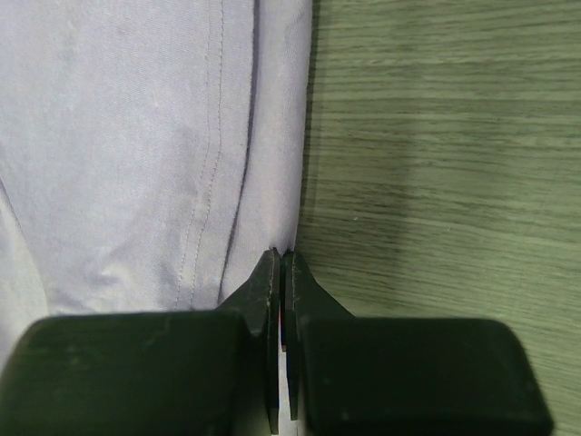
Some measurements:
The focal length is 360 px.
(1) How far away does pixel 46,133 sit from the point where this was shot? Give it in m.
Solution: 0.179 m.
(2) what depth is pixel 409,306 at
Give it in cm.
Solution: 13.6 cm.
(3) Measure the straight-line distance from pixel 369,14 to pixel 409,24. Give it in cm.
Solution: 1.4 cm.
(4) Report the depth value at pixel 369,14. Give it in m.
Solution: 0.118 m.
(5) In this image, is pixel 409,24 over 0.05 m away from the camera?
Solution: Yes.
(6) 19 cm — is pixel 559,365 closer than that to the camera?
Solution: Yes.
